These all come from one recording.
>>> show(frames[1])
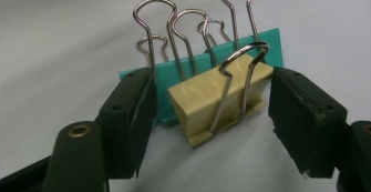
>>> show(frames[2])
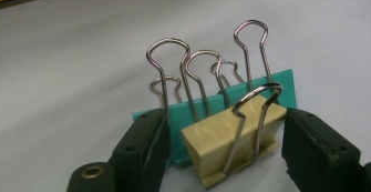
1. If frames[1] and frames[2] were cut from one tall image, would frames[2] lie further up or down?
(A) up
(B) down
(A)
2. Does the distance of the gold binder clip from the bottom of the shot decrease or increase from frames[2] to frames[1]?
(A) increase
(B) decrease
(A)
